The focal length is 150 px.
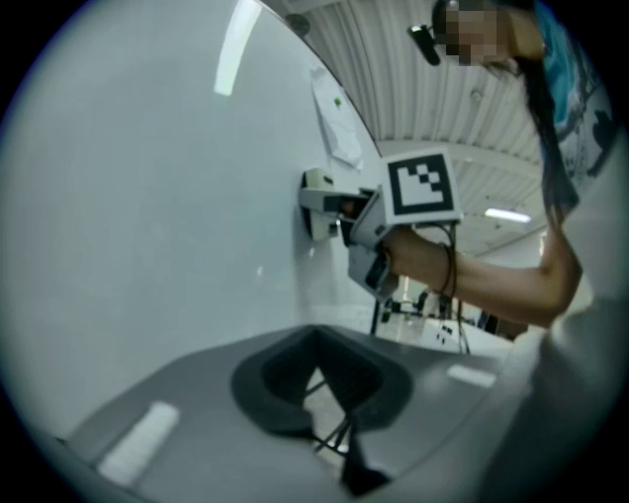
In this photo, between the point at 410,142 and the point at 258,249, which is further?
the point at 410,142

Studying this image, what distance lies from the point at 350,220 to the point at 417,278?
3.98 inches

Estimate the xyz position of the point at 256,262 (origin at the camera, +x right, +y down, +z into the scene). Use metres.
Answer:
(-0.070, 0.013, 0.174)

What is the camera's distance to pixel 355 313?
1.361ft

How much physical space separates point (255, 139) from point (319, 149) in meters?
0.146

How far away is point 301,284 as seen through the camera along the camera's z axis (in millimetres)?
233

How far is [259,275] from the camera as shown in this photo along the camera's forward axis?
0.581 feet

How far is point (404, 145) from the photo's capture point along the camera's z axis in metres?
1.556

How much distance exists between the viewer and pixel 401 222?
11.3cm

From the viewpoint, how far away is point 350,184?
0.363 metres

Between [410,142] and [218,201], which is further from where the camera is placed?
[410,142]

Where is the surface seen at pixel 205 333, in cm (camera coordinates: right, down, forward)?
(-11.5, 8.7, 12.5)

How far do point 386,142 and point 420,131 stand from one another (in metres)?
0.484

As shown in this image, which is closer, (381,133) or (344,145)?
(344,145)

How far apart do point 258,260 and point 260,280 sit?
25 millimetres

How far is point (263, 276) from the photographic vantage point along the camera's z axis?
18.2cm

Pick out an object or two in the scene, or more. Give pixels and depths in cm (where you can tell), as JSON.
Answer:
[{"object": "eraser", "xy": [315, 179], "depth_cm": 20.6}, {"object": "board", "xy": [146, 198]}]

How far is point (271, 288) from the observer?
0.191 metres
